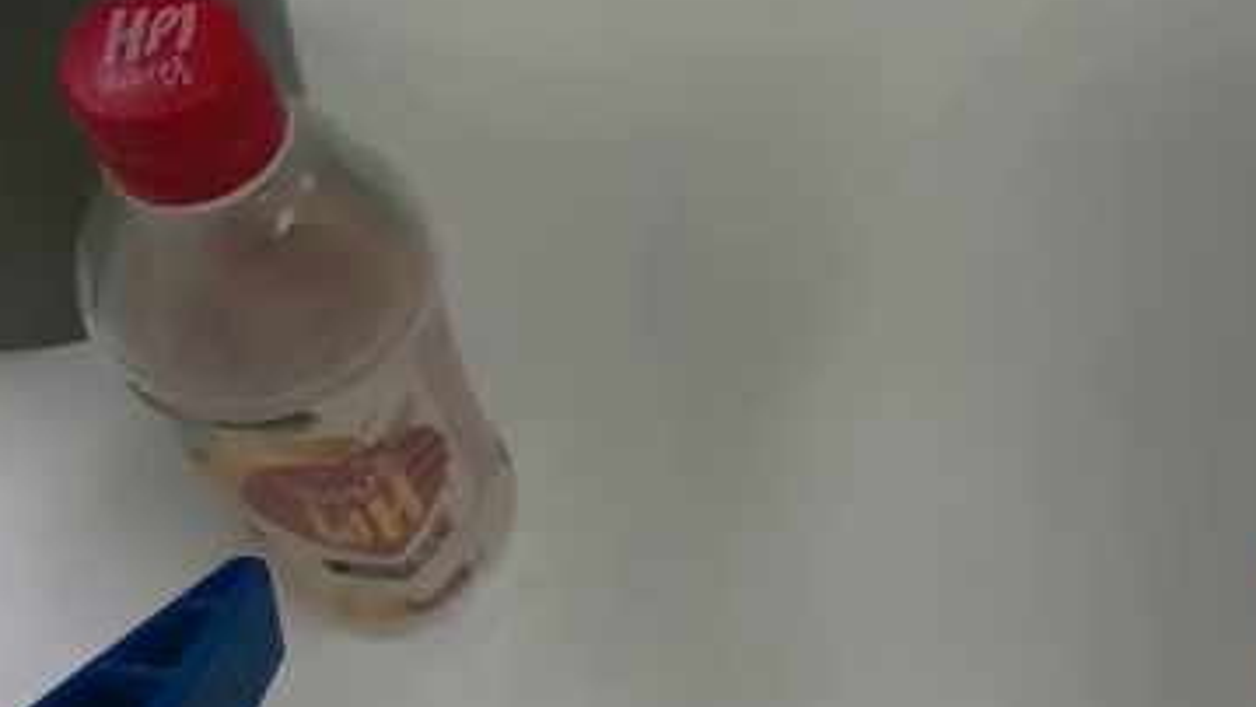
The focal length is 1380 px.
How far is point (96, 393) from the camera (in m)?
0.413
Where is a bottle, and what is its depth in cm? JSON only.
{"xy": [292, 376], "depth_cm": 25.7}
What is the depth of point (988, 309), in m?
0.440
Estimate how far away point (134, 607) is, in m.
0.377
